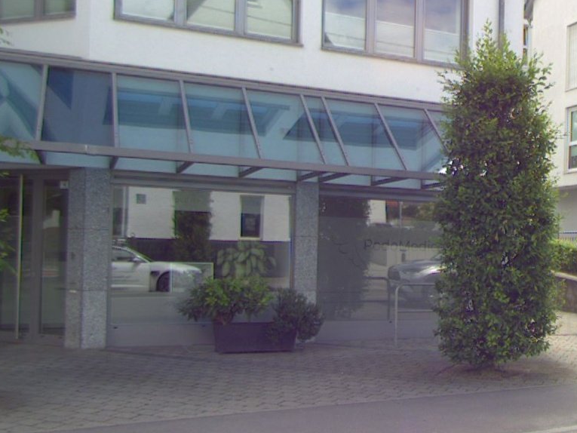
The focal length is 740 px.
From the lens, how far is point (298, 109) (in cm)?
1193

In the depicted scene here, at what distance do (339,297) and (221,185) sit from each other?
8.24 ft

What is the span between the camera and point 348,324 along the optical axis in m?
12.0

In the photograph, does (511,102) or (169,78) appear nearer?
(511,102)

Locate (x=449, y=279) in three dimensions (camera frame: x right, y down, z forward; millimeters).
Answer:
(1956, 733, 8834)

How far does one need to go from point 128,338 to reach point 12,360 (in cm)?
193

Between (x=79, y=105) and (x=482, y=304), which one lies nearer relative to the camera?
(x=482, y=304)

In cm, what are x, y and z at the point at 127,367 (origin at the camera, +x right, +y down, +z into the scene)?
(-178, 167, 897)

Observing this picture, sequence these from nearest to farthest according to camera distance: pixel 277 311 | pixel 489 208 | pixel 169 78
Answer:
pixel 489 208, pixel 277 311, pixel 169 78

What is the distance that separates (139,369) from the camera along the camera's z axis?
28.8ft

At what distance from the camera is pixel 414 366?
9.04 m

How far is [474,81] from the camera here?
29.1 ft

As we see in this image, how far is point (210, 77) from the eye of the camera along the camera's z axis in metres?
11.4

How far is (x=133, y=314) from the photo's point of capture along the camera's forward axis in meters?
11.2

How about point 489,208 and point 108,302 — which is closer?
point 489,208

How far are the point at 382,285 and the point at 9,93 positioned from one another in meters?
5.99

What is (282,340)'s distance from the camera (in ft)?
34.6

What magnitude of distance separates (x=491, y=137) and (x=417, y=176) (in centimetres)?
343

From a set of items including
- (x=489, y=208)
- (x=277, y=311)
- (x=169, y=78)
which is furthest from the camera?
(x=169, y=78)

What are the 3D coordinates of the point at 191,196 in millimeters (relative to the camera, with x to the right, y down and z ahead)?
(-1373, -274, 11439)

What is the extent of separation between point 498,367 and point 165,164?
18.0ft

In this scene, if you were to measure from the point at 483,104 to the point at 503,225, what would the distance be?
152 centimetres

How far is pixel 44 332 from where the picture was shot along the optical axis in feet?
37.1
